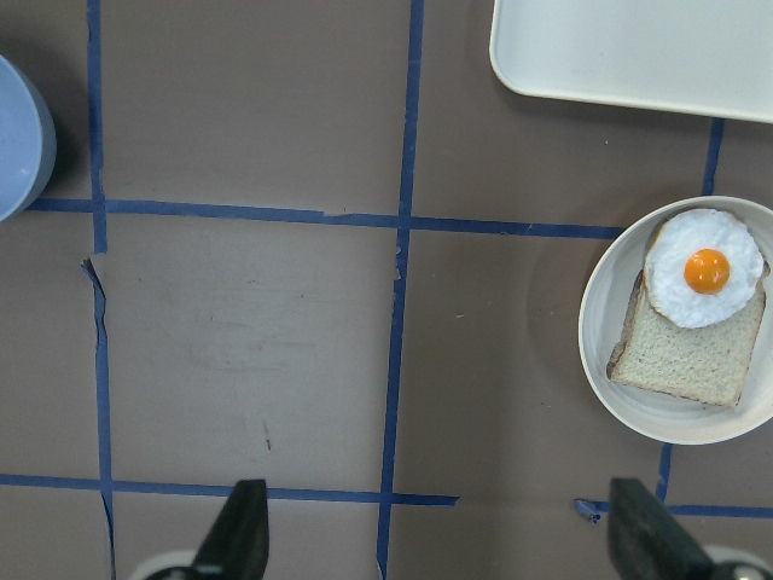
The blue bowl at column 18, row 134: how far in front of the fingers, along the direction the hand points?
0.275 m
How far should you strafe to line up with the blue bowl at column 18, row 134?
left: 0.293 m
How far should the fingers shift up or down, in the wrist frame, to be in line with the blue bowl at column 18, row 134?
up: 0.146 m
